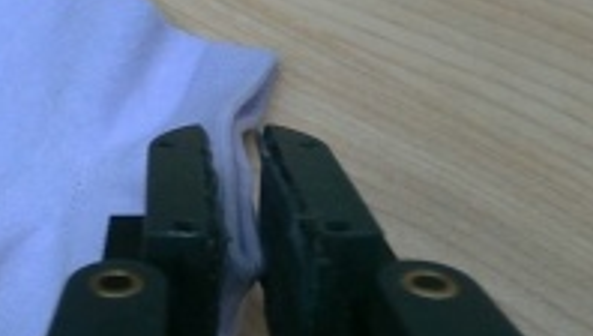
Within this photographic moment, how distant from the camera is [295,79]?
147 millimetres

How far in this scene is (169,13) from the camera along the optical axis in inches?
6.10

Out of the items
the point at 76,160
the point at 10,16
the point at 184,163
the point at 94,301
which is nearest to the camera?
the point at 94,301

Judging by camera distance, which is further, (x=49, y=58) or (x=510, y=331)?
(x=49, y=58)

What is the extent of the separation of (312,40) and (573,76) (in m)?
0.06

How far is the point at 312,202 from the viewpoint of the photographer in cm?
8.4

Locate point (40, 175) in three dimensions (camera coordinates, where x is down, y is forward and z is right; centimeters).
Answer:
(0.2, 11.9, -4.9)

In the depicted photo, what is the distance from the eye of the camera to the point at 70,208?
4.45 inches

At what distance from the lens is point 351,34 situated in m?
0.15

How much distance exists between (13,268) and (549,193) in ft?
0.34

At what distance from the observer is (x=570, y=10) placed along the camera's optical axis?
6.19 inches

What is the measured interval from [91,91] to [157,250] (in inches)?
2.56

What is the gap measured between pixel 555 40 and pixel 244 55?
0.07 meters

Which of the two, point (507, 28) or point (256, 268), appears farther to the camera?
point (507, 28)

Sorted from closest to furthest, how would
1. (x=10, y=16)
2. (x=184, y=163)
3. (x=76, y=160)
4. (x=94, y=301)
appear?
(x=94, y=301), (x=184, y=163), (x=76, y=160), (x=10, y=16)

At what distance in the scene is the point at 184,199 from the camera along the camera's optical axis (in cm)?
8.2

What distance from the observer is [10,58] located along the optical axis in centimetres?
14.3

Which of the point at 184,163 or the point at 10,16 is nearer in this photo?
the point at 184,163

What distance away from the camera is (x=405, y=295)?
7.1cm

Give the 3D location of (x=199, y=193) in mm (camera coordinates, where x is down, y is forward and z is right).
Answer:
(3, 84, -13)

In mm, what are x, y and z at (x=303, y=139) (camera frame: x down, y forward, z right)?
(-4, 102, 1)

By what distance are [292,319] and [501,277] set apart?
0.199ft

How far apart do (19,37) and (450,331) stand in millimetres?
123
